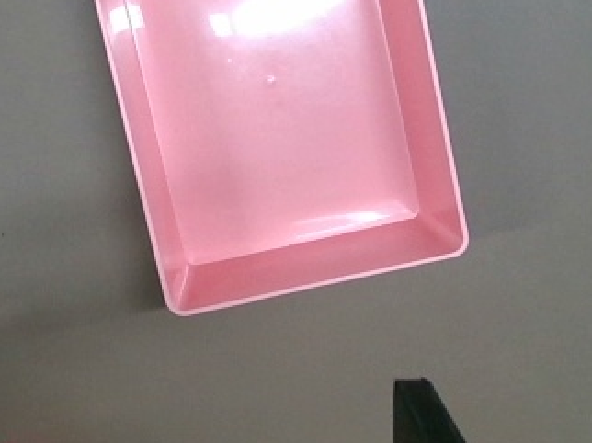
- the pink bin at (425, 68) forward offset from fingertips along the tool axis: 39.0 centimeters
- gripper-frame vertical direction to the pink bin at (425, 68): up
